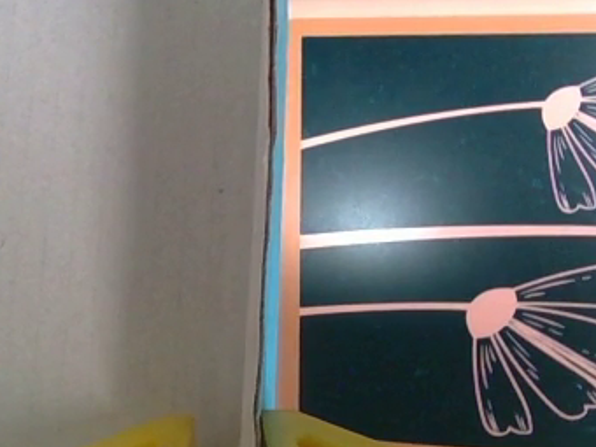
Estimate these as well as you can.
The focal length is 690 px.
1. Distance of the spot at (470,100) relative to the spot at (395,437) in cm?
26.3 centimetres
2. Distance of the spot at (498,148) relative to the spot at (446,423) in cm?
21.4 centimetres
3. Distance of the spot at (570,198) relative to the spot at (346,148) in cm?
15.0 centimetres
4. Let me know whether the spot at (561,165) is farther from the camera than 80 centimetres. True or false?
false
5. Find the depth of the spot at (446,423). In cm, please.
54.5 centimetres
